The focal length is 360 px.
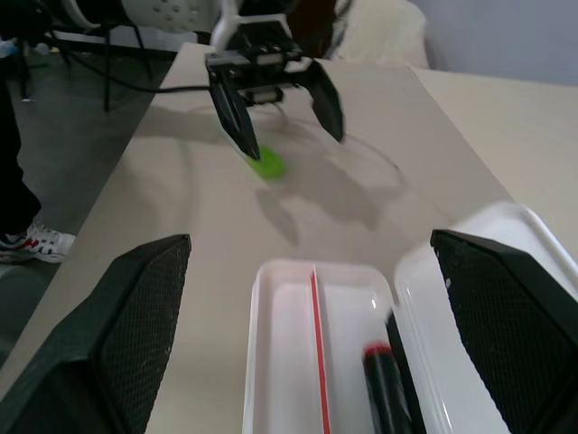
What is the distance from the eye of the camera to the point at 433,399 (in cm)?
18.7

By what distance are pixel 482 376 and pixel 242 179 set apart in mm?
274

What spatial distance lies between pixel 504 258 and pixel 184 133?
0.356 metres

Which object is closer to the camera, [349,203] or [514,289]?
[514,289]

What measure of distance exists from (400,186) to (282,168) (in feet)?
0.381

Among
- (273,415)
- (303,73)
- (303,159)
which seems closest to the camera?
(273,415)

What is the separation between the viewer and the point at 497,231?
19.7 cm

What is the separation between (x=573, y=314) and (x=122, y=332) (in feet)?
0.258

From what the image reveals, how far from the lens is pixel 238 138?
239mm

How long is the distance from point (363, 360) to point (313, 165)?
20.2 cm

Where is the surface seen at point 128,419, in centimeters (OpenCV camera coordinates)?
(-2.8, 3.6, 6.3)

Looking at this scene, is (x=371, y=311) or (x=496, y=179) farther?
(x=496, y=179)

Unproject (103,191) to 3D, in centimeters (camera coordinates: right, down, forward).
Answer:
(-15.5, -2.2, 30.3)

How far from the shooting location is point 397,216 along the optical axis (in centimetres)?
31.1

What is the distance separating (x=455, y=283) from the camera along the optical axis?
90 mm

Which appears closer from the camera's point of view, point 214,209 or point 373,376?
point 373,376

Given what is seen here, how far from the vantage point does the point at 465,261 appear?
8.6 centimetres

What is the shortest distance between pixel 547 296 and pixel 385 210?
0.255 meters

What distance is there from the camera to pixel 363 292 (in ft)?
0.791

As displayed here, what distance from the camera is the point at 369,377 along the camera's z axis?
0.650 ft

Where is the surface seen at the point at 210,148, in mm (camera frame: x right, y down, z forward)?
(-74, -70, 362)

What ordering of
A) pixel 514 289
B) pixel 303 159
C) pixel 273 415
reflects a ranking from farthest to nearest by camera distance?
1. pixel 303 159
2. pixel 273 415
3. pixel 514 289

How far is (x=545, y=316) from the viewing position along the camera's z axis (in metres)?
0.062
